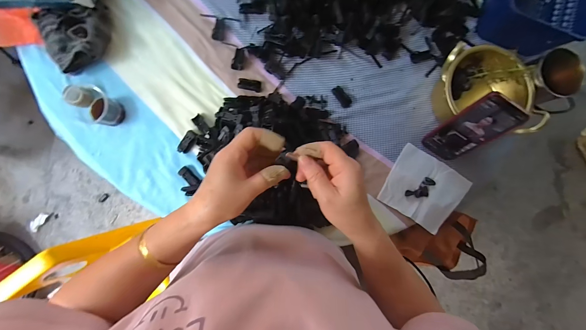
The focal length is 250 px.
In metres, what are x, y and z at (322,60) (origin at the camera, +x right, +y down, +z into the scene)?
(0.064, -0.223, 0.539)

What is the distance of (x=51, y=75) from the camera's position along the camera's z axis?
0.500 metres

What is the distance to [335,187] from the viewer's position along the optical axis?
0.884ft

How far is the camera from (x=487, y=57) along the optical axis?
0.516 meters

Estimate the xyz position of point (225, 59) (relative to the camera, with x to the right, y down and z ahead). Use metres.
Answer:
(-0.139, -0.217, 0.519)

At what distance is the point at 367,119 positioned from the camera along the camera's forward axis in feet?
1.766

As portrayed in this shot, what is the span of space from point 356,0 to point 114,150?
1.903 feet

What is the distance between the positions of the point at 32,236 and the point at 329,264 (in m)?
1.715

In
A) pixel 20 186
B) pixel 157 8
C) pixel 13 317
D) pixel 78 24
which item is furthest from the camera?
pixel 20 186

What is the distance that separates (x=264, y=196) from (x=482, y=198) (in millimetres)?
1470

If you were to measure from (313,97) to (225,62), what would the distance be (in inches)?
7.62

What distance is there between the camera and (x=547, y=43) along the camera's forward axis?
1.710ft

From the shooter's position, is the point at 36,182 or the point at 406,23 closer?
the point at 406,23

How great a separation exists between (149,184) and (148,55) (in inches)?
10.14

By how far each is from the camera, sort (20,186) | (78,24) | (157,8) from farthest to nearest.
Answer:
(20,186) → (157,8) → (78,24)

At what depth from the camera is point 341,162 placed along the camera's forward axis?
26.5 cm

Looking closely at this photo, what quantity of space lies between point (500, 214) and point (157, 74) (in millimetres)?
1706

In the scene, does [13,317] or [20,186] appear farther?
[20,186]

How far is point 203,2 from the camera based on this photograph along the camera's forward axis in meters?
0.522

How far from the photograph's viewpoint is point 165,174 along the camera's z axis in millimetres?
505

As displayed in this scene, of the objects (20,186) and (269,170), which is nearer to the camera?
(269,170)

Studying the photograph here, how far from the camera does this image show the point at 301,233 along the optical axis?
42.5 cm

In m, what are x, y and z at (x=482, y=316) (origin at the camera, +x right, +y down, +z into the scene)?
(0.972, 0.774, 1.298)
